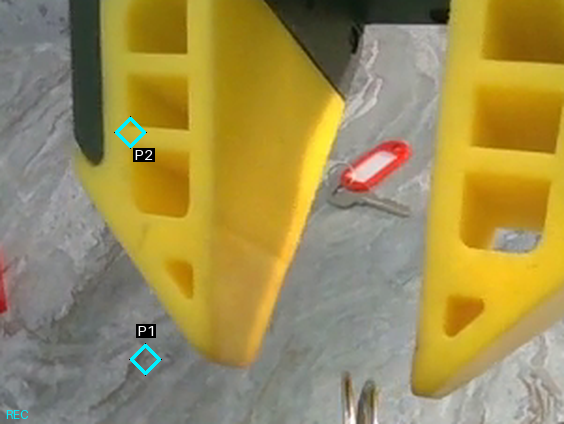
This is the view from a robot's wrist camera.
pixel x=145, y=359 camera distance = 14.3 inches
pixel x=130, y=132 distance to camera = 4.4 inches
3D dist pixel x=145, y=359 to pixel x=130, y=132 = 10.6 inches
